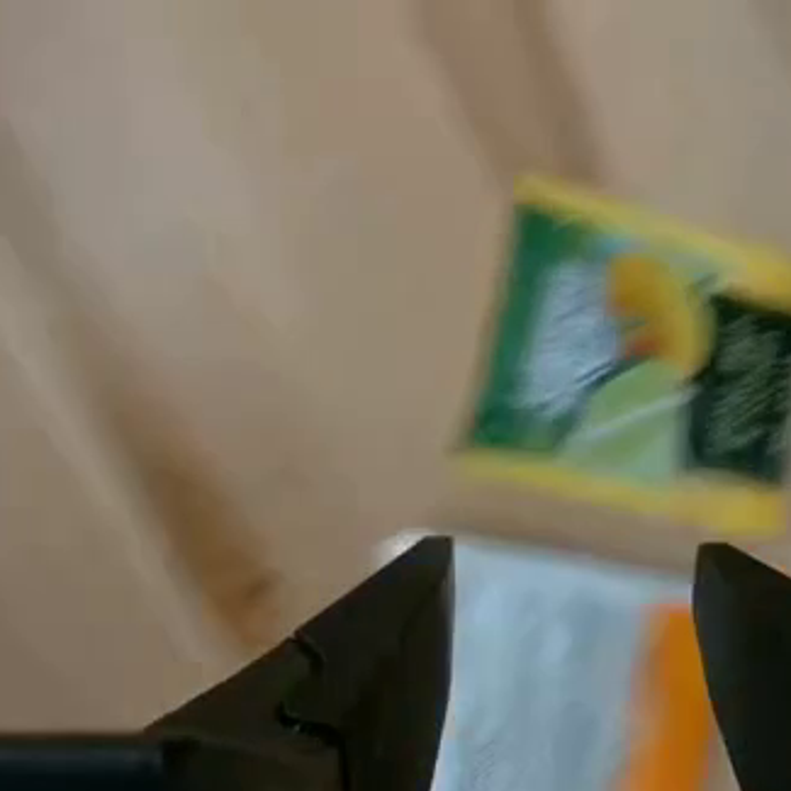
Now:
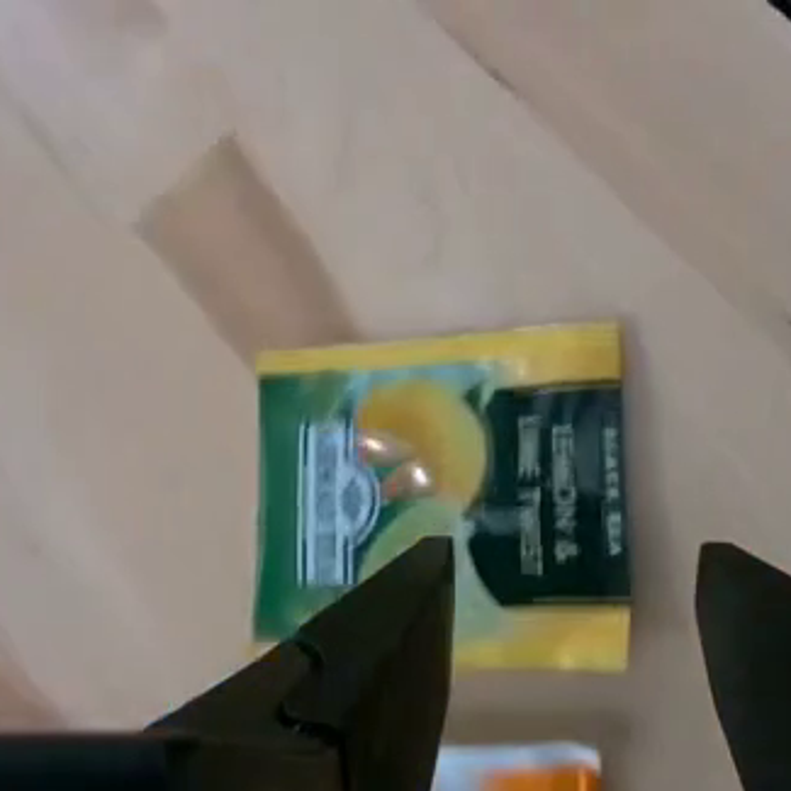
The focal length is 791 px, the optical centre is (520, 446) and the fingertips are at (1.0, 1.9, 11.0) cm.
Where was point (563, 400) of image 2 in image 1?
[763, 319]
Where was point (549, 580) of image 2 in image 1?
[726, 456]
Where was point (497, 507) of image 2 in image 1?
[702, 388]
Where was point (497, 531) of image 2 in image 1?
[698, 407]
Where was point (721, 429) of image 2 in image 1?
out of view
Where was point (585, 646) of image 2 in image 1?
[743, 513]
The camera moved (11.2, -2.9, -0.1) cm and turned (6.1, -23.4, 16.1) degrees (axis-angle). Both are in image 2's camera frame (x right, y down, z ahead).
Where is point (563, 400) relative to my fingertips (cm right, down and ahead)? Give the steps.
In image 1: (763, 319)
Lens distortion: small
Corrected for the turn = (763, 319) rotated by (-6.1, 23.4, -16.1) degrees = (1132, 257)
Disparity in x = 1132 − 563 = 569 px
Pixels from centre = 1132 − 520 = 612 px
Depth = (focal length × move right − pixels from centre × move ahead) ÷ disparity = (791 × 11.2 − 612 × (-0.1)) ÷ 569 = (8859.2 − (-61.2)) ÷ 569 = 8920.4 ÷ 569 = 15.7 cm
Right of the camera = (x − centre x) × depth ÷ focal length = (563 − 520) × 15.7 ÷ 791 = 0.9 cm
Down from the camera = (y − centre y) × depth ÷ focal length = (400 − 446) × 15.7 ÷ 791 = -0.9 cm
From the fingertips = (right, down, depth) − fingertips = (0.9, -0.9, 15.7) − (1.0, 1.9, 11.0) = (-0.1, -2.8, 4.7) cm
Would closing now pinch that exact spot? no
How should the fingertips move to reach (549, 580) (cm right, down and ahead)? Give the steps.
In image 1: (726, 456)
Lens distortion: small
Corrected for the turn = (726, 456) rotated by (-6.1, 23.4, -16.1) degrees = (1141, 429)
Disparity in x = 1141 − 549 = 592 px
Pixels from centre = 1141 − 520 = 621 px
Depth = (focal length × move right − pixels from centre × move ahead) ÷ disparity = (791 × 11.2 − 621 × (-0.1)) ÷ 592 = (8859.2 − (-62.1)) ÷ 592 = 8921.3 ÷ 592 = 15.1 cm
Right of the camera = (x − centre x) × depth ÷ focal length = (549 − 520) × 15.1 ÷ 791 = 0.6 cm
Down from the camera = (y − centre y) × depth ÷ focal length = (580 − 446) × 15.1 ÷ 791 = 2.6 cm
From the fingertips = (right, down, depth) − fingertips = (0.6, 2.6, 15.1) − (1.0, 1.9, 11.0) = (-0.4, 0.7, 4.1) cm
Would closing now pinch that exact spot? no
